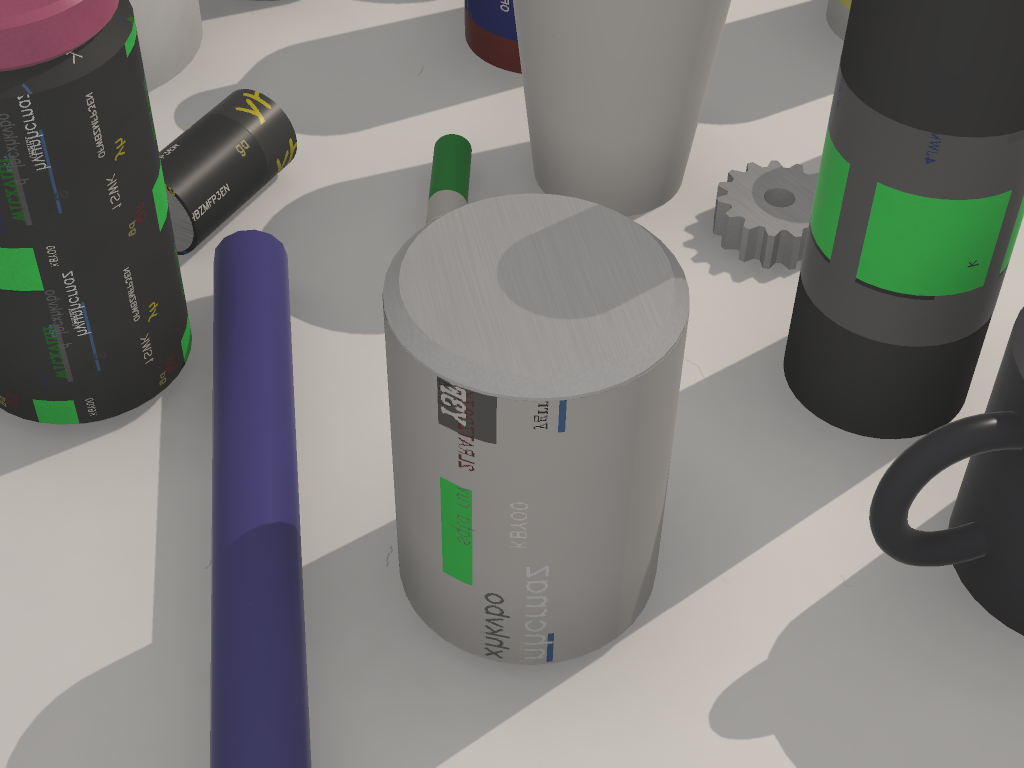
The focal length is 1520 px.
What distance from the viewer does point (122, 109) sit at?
415 millimetres

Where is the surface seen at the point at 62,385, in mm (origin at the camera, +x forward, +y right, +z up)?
(460, -136, 0)

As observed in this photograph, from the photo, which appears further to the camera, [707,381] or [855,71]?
[707,381]

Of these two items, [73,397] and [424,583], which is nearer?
[424,583]

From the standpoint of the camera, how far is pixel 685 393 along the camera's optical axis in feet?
1.619

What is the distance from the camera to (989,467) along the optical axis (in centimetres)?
41.3

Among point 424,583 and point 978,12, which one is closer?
point 978,12

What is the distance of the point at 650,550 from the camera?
1.337 feet

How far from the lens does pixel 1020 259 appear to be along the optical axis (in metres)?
0.545

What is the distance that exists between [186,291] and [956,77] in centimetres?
26.9

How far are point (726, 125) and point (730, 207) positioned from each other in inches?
2.84

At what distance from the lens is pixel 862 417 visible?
476 millimetres

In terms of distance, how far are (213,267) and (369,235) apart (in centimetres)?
5.7

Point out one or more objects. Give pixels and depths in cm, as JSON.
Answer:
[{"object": "can", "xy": [532, 421], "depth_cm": 34.6}]

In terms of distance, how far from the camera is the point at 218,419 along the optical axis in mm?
454

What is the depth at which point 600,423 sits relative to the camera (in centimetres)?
35.1

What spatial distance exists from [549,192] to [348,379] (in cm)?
11.9

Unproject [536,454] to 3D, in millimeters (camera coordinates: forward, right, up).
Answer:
(354, 6, -16)
